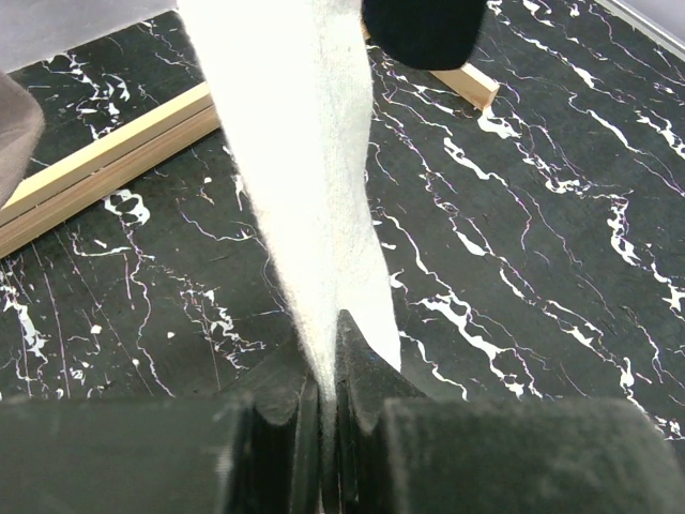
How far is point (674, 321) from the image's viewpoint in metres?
0.343

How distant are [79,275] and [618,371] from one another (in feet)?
1.248

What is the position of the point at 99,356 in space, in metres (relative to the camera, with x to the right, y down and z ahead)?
(-0.157, 0.064, 0.293)

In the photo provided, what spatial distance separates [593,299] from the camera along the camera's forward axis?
34.6cm

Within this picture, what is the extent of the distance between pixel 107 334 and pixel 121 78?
236 mm

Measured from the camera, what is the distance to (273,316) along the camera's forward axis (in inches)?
12.48

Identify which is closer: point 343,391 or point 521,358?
point 343,391

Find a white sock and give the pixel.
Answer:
[303,161]

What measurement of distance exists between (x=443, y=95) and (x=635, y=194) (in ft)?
0.611

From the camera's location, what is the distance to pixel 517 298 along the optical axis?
1.117 feet

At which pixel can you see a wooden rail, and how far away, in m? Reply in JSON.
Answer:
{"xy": [51, 187], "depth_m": 0.303}

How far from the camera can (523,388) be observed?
1.017 feet

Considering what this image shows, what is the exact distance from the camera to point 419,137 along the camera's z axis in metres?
0.403

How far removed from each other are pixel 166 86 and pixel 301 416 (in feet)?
1.332

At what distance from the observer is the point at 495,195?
38.1 centimetres

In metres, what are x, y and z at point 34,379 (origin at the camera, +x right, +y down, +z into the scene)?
(-0.192, 0.077, 0.283)

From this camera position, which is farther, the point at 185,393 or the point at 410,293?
the point at 410,293

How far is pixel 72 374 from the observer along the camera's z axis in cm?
28.7

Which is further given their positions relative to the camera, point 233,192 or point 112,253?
point 233,192
